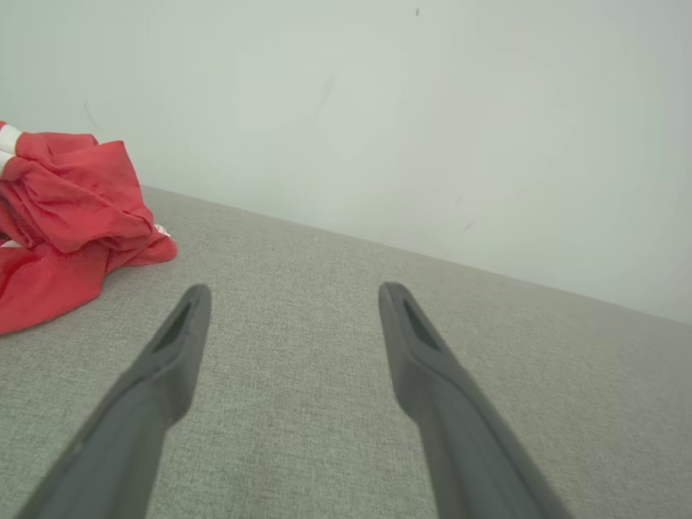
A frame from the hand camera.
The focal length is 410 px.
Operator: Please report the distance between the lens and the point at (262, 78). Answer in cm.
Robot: 56.1 cm.
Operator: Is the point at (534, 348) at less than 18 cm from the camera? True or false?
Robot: False.
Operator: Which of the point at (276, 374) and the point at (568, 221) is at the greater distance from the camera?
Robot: The point at (568, 221).
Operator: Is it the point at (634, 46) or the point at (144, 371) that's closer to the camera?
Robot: The point at (144, 371).
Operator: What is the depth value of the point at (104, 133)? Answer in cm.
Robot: 57.1 cm.
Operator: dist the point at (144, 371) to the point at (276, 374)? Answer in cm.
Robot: 19.1 cm.
